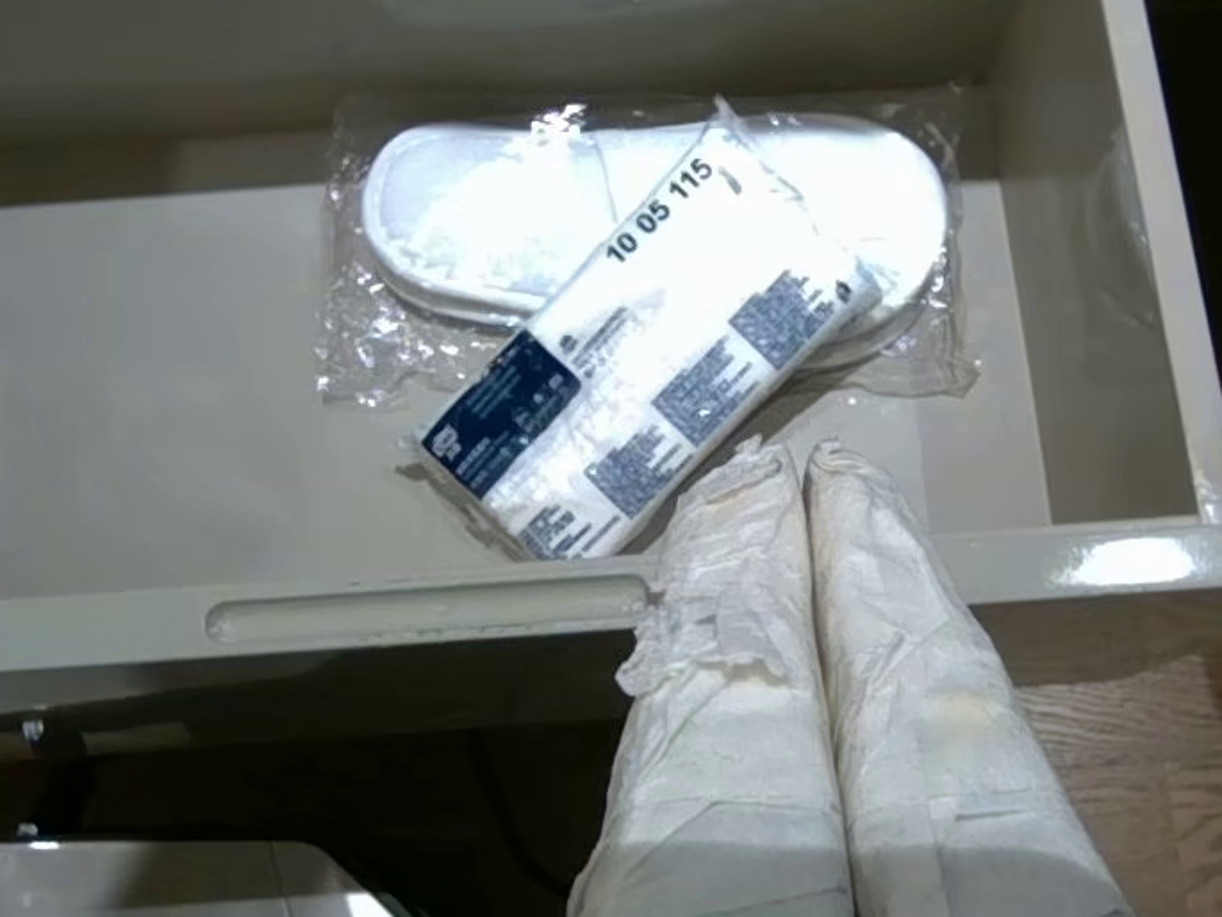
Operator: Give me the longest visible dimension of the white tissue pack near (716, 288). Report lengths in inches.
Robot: 7.5
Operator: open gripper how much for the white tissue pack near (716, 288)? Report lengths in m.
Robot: 0.094
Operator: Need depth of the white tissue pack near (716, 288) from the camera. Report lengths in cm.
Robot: 48.8
